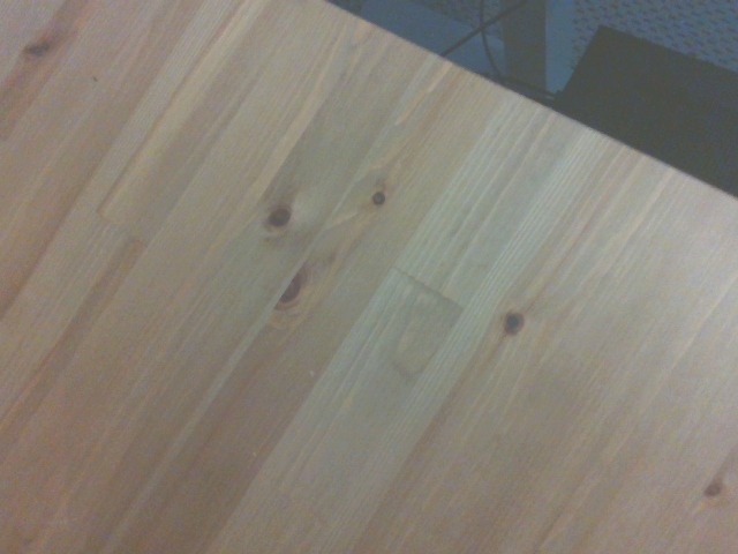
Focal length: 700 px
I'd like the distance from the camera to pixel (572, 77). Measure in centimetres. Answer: 68.8 cm
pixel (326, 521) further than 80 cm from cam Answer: no
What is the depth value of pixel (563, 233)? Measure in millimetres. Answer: 362 mm
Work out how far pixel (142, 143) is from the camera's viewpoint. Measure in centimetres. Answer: 44.0 cm
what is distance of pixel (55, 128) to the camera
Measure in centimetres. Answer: 46.0 cm
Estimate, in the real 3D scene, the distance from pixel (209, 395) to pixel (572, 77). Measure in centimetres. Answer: 49.2 cm
